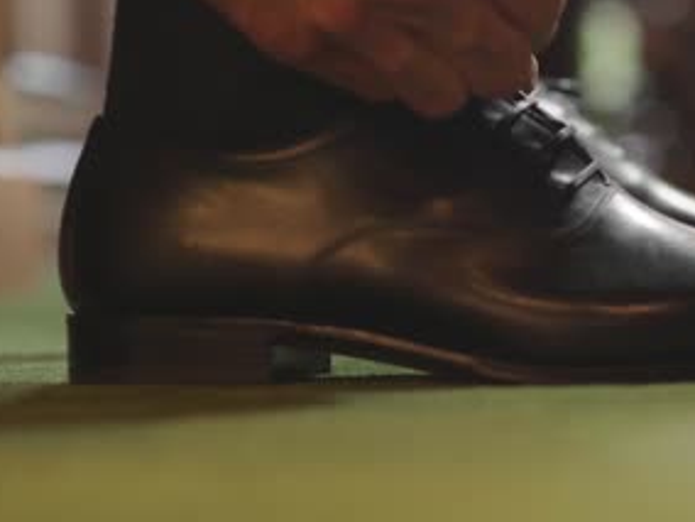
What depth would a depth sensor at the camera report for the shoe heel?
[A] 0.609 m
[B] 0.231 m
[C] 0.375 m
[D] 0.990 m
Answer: [D]
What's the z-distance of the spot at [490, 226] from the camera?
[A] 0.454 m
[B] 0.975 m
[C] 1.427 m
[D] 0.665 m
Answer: [B]
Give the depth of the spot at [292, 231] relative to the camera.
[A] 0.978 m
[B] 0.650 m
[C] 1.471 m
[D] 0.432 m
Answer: [A]
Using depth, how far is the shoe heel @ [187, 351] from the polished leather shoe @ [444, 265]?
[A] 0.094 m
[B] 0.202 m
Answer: [A]
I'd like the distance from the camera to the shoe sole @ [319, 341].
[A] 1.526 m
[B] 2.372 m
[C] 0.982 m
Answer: [C]
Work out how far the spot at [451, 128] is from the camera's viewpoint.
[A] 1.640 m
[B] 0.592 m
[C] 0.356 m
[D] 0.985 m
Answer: [D]
